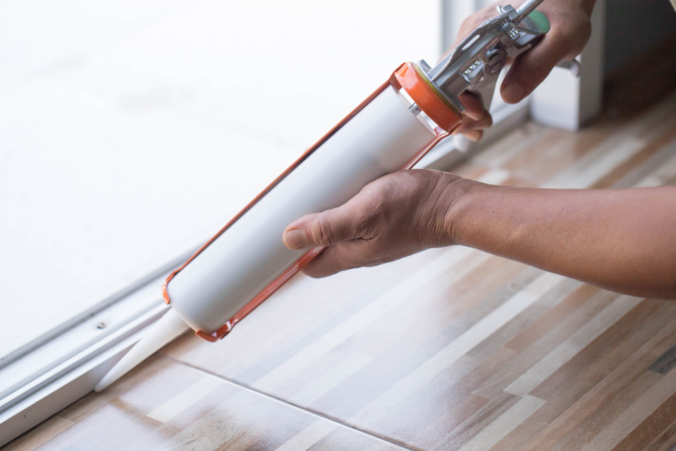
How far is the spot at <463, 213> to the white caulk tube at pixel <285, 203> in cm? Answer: 11.1 centimetres.
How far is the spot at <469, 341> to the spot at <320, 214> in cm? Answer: 19.0 centimetres.
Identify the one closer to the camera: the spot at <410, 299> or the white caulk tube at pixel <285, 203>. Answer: The white caulk tube at pixel <285, 203>.
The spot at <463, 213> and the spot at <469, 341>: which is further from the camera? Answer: The spot at <469, 341>.
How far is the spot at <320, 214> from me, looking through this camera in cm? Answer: 63.1 centimetres.
